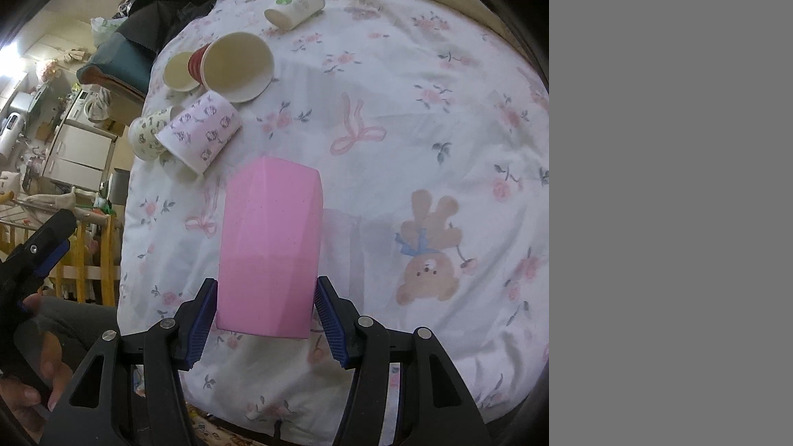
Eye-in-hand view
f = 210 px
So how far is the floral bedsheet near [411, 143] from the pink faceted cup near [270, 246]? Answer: 13.4 centimeters
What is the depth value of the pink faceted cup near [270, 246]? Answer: 10.0 centimeters
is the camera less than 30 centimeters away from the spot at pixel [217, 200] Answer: yes
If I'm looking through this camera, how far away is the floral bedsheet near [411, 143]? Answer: 12.4 centimeters
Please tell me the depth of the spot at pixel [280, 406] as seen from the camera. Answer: 12.4 centimeters
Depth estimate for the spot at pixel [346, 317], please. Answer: 7.7 centimeters
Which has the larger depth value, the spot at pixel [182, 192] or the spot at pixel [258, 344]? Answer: the spot at pixel [182, 192]
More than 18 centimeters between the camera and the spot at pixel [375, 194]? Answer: no
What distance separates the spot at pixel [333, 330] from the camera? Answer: 7.7 centimeters
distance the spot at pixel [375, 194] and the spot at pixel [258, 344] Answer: 14.8 centimeters
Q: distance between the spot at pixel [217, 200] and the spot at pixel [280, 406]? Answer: 19.9 centimeters
